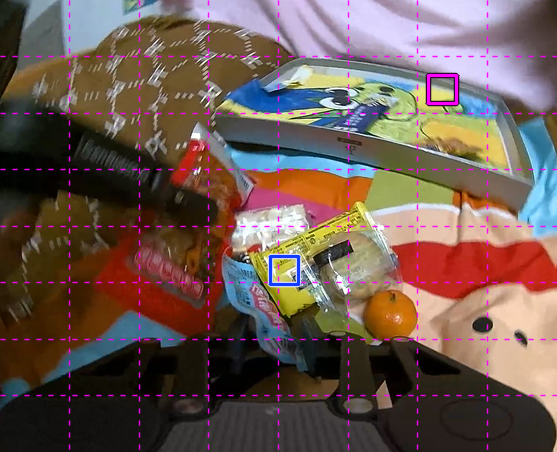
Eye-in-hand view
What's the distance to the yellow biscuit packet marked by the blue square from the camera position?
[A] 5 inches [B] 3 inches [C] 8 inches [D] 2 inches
C
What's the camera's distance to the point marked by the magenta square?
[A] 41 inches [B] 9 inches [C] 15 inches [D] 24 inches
C
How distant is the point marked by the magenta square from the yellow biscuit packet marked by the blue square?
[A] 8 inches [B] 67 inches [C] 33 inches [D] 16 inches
D
